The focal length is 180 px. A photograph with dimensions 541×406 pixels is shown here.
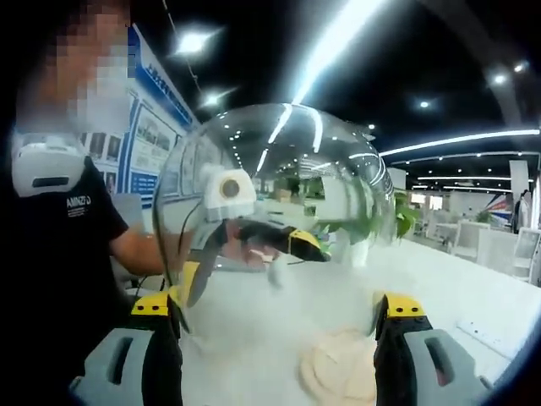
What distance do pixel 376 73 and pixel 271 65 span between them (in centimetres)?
152.1

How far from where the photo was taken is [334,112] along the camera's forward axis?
306.6 cm

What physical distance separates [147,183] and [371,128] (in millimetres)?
4195

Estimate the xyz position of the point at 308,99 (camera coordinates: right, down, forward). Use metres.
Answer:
(0.564, -1.984, 2.786)

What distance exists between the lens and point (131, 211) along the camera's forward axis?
3.685 ft

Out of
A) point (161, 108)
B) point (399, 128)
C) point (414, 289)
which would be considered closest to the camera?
point (414, 289)

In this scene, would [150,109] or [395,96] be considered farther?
[395,96]

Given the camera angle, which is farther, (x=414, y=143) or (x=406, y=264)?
(x=414, y=143)

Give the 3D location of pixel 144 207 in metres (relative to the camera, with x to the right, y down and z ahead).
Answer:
(-1.670, -0.011, 1.781)

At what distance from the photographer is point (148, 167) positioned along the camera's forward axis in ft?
5.904

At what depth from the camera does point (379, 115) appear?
267.8 centimetres

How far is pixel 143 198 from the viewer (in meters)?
1.755

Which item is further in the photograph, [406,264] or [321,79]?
[321,79]

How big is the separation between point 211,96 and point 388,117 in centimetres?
346.4

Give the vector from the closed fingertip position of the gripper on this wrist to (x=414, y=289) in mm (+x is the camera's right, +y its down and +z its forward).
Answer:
(374, 173, 228)

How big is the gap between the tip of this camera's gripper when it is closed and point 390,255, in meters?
0.760

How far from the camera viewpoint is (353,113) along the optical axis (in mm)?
2906

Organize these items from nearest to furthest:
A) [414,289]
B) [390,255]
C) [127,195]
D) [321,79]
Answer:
[414,289] < [390,255] < [127,195] < [321,79]

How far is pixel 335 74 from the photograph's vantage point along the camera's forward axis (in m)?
1.977

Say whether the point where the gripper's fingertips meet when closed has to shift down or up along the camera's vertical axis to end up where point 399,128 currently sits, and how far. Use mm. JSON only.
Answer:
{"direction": "up", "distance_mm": 1735}

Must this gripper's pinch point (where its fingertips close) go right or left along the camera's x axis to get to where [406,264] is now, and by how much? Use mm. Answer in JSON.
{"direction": "right", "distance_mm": 500}

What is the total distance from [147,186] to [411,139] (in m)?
5.056

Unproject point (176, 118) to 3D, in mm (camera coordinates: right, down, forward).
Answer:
(-1688, -1491, 2351)

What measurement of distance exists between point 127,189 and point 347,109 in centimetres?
366.8

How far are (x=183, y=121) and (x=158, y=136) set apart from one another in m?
0.938

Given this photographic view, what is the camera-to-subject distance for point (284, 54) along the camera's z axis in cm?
174.2

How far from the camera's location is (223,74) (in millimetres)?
2205
